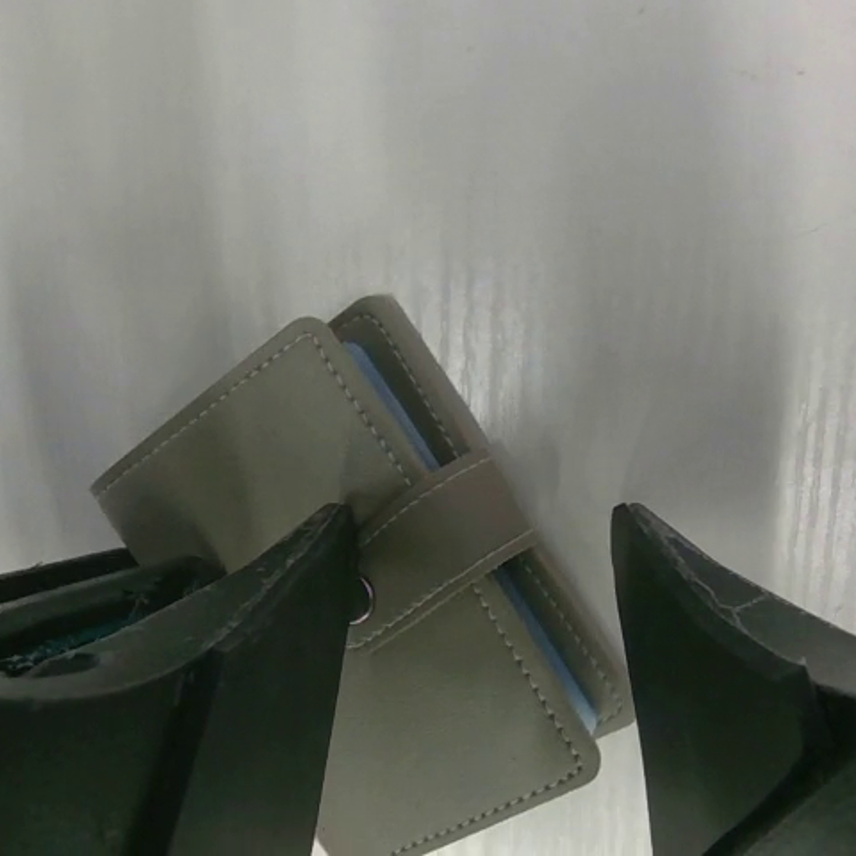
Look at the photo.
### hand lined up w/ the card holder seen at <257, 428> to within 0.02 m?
No.

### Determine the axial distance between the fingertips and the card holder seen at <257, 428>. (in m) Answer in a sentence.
Along the tool axis, the card holder seen at <257, 428> sits beyond the tool tip by 0.017 m.

